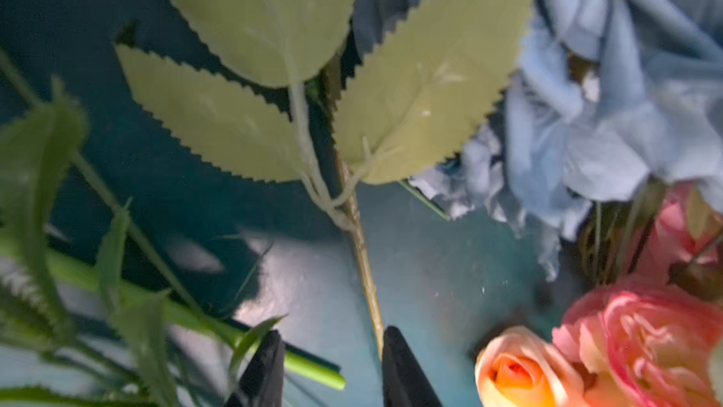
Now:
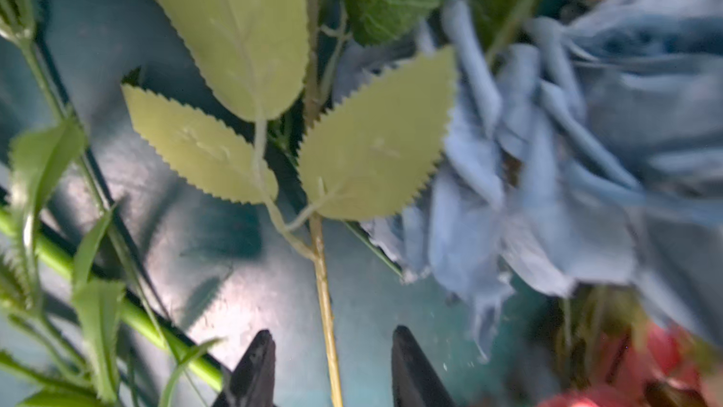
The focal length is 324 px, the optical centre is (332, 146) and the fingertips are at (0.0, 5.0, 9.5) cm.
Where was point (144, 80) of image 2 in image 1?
[144, 38]
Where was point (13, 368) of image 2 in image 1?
[53, 402]
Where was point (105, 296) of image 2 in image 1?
[149, 311]
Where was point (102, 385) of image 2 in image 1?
[161, 397]
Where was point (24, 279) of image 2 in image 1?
[46, 308]
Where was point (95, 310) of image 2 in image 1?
[139, 327]
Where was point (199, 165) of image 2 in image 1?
[223, 144]
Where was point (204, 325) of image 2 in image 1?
[250, 304]
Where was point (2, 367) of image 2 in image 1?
[41, 404]
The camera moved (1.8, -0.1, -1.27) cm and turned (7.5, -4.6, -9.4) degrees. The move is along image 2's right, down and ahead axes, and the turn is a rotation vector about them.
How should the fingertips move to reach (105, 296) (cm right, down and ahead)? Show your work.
In image 1: (149, 311)
Lens distortion: small
With the camera's turn undone = (149, 311) rotated by (-7.5, 4.6, 9.4) degrees = (142, 327)
Disparity in x = 142 - 105 = 37 px
Pixels from centre = 142 - 332 = -190 px
Depth = (focal length · move right - pixels from centre · move ahead) / disparity = (324 · 1.8 - (-190) · (-1.27)) / 37 = (583.2 - 241.3) / 37 = 341.9 / 37 = 9.2 cm
Right of the camera ≈ -6.5 cm
Down from the camera ≈ 4.0 cm
From the fingertips = (right, down, depth) - fingertips = (-6.5, 4.0, 9.2) - (0.0, 5.0, 9.5) = (-6.5, -1.0, -0.3) cm
Is that point where the fingertips would close? no
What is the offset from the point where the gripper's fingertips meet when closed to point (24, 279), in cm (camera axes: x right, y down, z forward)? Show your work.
In image 1: (46, 308)
Lens distortion: small, but non-square pixels can throw off triangulation
Estimated depth ≈ 8.1 cm
Right of the camera ≈ -7.8 cm
Down from the camera ≈ 3.1 cm
From the fingertips = (right, down, depth) - fingertips = (-7.8, 3.1, 8.1) - (0.0, 5.0, 9.5) = (-7.8, -1.9, -1.4) cm
Is that point where the fingertips would close? no
